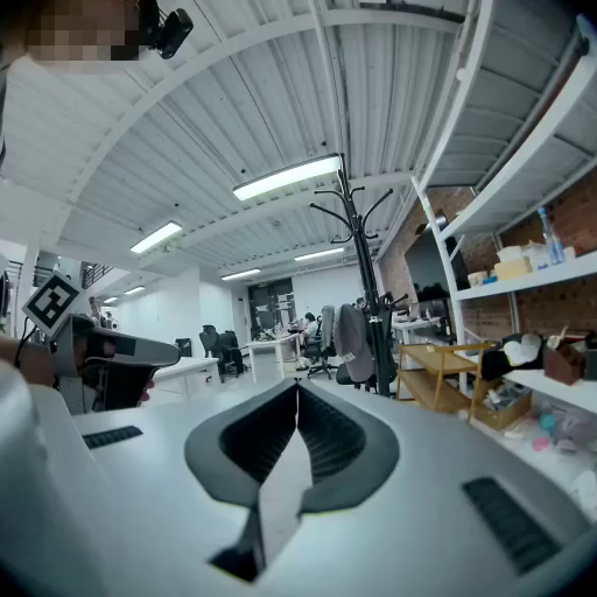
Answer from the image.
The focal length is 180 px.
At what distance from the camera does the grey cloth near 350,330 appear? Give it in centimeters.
Approximately 62.0 cm.
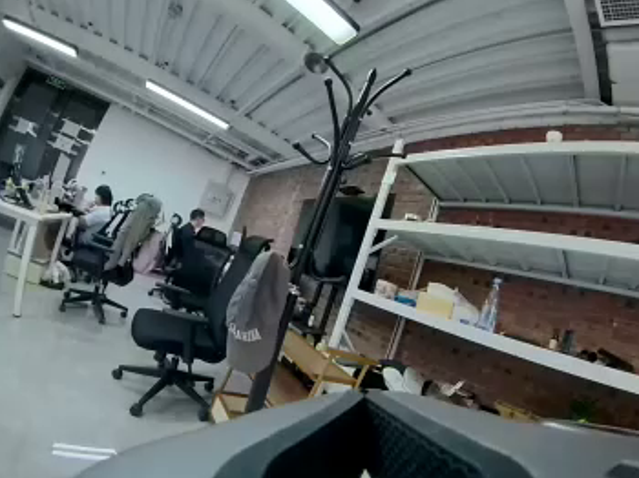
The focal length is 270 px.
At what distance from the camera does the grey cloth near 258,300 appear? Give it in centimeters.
Approximately 57.9 cm.
